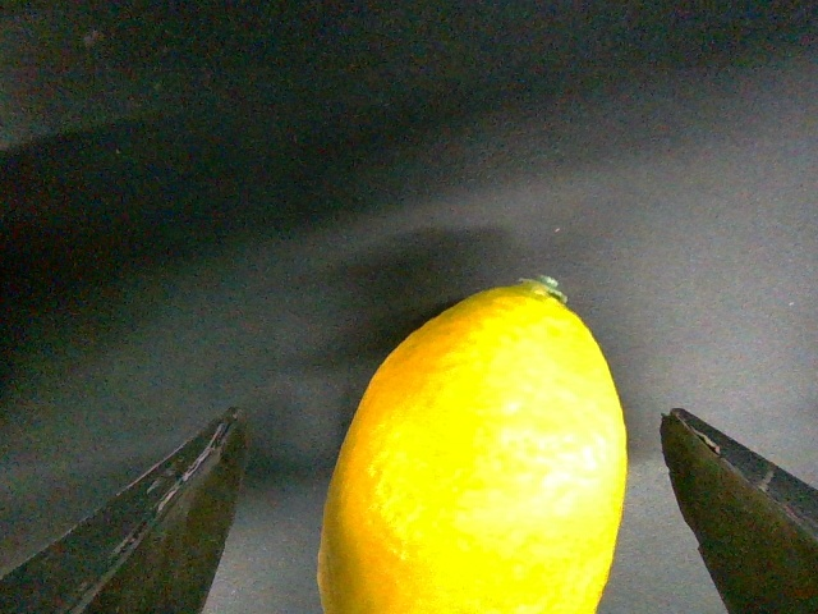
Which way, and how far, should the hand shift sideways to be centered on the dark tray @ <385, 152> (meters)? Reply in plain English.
In the left-right direction, the dark tray @ <385, 152> is displaced from the claw by 0.014 meters to the left.
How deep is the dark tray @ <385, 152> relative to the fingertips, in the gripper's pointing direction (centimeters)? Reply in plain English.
Depth-wise, along the approach, the dark tray @ <385, 152> lies in front of the fingers by 4.9 centimeters.
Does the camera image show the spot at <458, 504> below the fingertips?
Yes.
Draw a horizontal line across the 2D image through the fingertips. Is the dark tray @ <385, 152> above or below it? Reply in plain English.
In the 2D image, the dark tray @ <385, 152> is above the fingertips.
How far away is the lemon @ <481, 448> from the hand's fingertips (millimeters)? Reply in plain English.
Right now, the lemon @ <481, 448> is 24 millimeters from the gripper tips.
